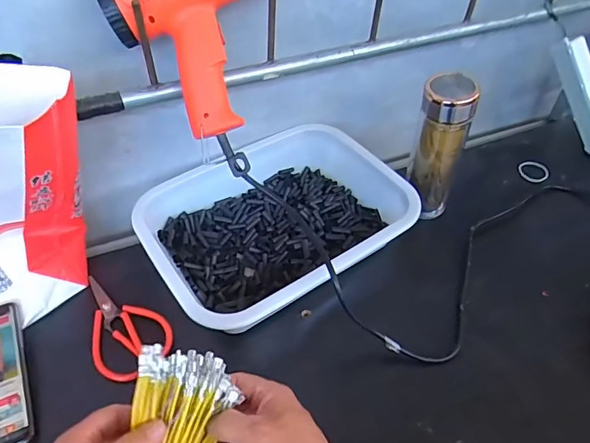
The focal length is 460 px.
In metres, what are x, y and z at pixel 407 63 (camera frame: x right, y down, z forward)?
(0.167, -0.236, 0.683)

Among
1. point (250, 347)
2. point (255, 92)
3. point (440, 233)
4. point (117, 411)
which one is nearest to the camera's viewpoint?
point (117, 411)

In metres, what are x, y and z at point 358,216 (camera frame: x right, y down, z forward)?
(0.088, -0.007, 0.637)

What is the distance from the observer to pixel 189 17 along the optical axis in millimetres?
462

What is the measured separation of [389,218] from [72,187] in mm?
402

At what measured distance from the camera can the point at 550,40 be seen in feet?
2.312

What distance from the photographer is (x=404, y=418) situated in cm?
48.5

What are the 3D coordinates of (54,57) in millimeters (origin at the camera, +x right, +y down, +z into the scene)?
(-268, -183, 509)

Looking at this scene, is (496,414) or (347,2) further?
(347,2)

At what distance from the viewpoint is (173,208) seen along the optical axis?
62.8 cm

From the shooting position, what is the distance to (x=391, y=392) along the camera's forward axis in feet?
1.634

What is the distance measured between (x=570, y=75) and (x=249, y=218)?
532mm

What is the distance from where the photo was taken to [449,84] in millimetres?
548

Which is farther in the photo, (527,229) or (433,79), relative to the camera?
(527,229)

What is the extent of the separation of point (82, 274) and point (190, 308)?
19.5 cm

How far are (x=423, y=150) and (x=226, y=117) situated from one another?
26.9 cm

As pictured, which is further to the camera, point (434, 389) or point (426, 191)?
point (426, 191)

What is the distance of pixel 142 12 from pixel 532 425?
0.554m

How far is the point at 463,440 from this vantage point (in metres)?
0.466

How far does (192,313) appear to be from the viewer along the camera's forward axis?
0.484 metres

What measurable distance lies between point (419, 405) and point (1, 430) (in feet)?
1.402

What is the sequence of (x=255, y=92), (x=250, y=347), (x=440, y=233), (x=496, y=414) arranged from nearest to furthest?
(x=496, y=414) < (x=250, y=347) < (x=255, y=92) < (x=440, y=233)

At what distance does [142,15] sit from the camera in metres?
0.447
